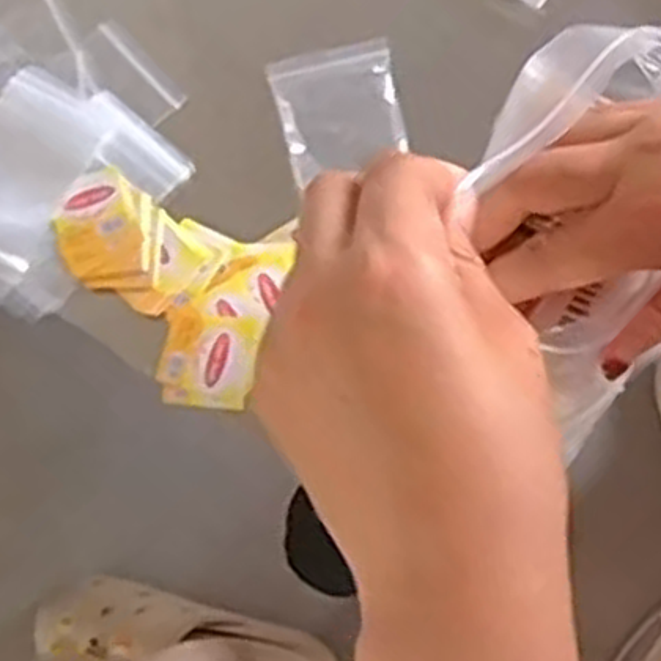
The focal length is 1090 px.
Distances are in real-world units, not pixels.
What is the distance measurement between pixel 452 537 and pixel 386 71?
14.88 inches

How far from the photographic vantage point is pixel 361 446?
273 mm

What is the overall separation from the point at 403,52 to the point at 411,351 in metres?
0.397

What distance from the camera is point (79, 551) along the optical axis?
111.4 centimetres

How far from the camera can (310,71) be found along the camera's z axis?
601mm

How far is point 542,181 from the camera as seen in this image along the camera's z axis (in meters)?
0.349

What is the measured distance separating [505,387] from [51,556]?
90.2 cm

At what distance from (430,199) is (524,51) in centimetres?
36.0

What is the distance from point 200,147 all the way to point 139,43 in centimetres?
7.8

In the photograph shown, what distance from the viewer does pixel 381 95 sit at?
0.596m

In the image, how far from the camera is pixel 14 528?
1.095 m

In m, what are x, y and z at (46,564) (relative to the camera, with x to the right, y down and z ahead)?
(-0.273, 0.227, 1.093)

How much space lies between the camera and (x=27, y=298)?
0.592m

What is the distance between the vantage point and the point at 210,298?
584 mm

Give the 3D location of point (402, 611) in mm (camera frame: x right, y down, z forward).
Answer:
(18, 71, 275)

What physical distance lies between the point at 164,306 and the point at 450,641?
0.348 meters

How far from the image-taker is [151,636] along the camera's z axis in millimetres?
918

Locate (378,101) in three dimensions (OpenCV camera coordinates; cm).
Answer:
(2.7, -12.4, 59.4)
